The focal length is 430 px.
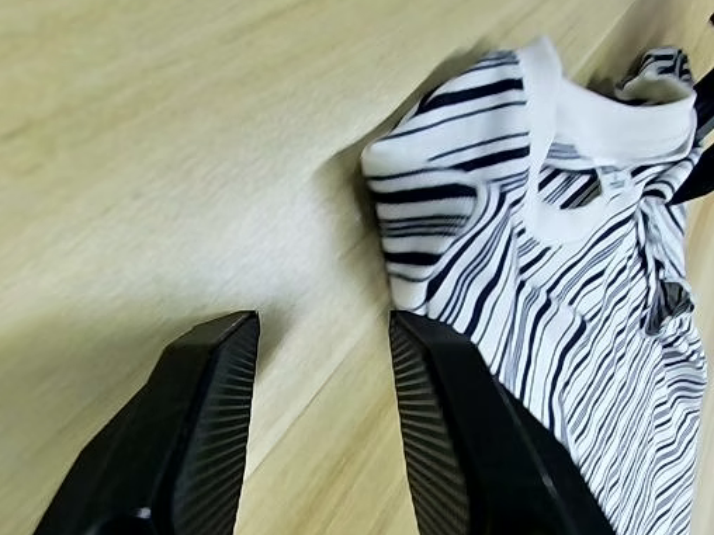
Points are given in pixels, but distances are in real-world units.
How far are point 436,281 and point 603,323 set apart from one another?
0.148 m

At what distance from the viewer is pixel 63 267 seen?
75mm

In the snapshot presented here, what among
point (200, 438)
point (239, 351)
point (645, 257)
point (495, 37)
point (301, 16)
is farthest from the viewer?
point (645, 257)

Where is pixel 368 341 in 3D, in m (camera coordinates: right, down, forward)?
(0.004, 0.023, 0.132)

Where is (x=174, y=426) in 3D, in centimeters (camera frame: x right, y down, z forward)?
(-2.6, 2.3, 5.9)

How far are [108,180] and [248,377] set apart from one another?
48mm

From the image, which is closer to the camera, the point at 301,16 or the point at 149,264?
the point at 149,264

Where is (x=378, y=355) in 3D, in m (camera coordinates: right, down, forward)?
(0.007, 0.028, 0.135)

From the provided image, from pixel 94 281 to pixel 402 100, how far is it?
0.335 ft

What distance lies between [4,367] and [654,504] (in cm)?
38.3

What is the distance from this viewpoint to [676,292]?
0.955 ft

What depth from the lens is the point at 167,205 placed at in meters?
0.088

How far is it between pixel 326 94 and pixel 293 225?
0.036 meters

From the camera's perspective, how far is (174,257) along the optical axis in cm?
8.9

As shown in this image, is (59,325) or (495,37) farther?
(495,37)

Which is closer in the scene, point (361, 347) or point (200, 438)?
point (200, 438)

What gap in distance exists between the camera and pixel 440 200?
0.397 feet

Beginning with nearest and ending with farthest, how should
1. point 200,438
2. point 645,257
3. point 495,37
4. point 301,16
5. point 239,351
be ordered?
point 200,438
point 239,351
point 301,16
point 495,37
point 645,257

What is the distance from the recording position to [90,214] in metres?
0.078

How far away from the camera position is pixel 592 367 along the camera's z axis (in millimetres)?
226

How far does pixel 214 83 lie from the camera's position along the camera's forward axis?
9.4 centimetres

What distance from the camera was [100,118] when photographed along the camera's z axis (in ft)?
0.261

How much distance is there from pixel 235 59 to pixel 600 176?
0.572 feet
